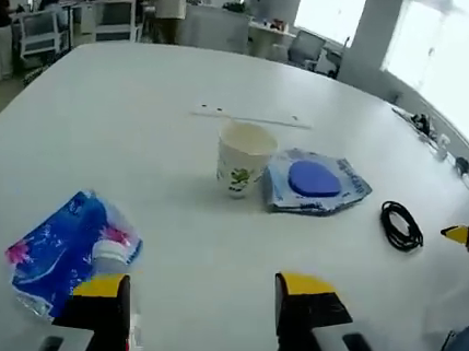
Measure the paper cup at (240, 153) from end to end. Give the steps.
Physical size ≈ 9.3 cm
Opposite edges: (223, 187), (256, 125)
Size in pixels = √((256 − 223)² + (187 − 125)²) = 70 px
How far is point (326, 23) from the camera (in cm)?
281.3
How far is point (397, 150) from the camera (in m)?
0.574
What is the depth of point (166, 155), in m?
0.347
